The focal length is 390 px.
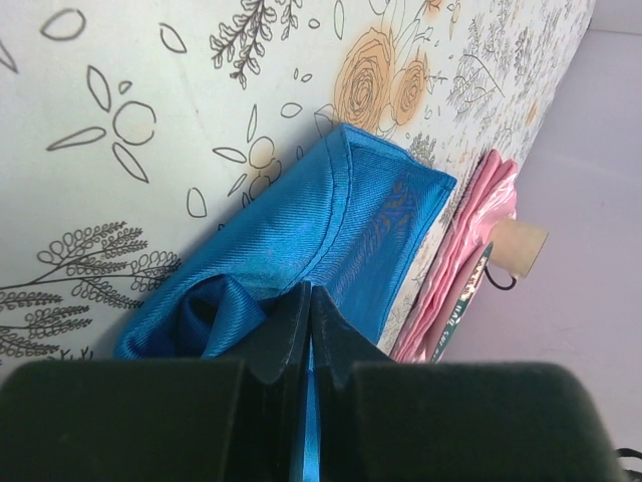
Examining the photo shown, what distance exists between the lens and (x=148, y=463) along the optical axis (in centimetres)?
2.9

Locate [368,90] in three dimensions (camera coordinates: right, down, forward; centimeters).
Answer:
(1.9, -5.2, 13.4)

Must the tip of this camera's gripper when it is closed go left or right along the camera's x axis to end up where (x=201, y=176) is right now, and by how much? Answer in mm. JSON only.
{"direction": "left", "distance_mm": 23}

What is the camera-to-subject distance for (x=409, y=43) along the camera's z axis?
14.5 cm

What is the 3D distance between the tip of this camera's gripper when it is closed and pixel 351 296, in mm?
47

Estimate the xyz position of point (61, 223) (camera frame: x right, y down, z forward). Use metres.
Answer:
(-0.042, -0.004, 0.066)

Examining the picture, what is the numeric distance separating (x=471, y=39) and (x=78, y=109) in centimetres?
20.3

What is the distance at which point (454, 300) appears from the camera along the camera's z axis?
1.591 feet

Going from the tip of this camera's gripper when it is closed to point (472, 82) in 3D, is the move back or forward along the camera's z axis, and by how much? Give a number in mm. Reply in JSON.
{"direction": "forward", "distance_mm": 85}

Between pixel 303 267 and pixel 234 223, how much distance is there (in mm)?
37

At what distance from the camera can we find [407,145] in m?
0.186

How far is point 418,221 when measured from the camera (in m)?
0.205

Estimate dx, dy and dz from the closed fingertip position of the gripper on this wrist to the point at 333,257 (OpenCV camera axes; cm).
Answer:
(0.9, -1.3, 0.2)

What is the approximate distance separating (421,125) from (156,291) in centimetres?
15.1

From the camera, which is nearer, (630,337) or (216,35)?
(216,35)

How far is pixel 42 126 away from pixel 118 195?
0.018 metres

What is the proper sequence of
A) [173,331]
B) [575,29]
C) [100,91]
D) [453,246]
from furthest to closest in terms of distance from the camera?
[575,29], [453,246], [173,331], [100,91]

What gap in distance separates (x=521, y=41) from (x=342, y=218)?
0.264 m

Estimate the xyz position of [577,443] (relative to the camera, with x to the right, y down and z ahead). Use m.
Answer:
(0.020, 0.015, 0.030)

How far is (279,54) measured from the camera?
9.2cm

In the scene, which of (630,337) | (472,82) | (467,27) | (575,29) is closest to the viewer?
(467,27)

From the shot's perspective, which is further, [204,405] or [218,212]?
[218,212]

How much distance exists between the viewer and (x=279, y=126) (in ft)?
0.336

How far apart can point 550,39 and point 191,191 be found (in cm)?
47.6

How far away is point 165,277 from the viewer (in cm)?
9.1

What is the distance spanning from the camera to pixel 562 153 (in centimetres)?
75.4
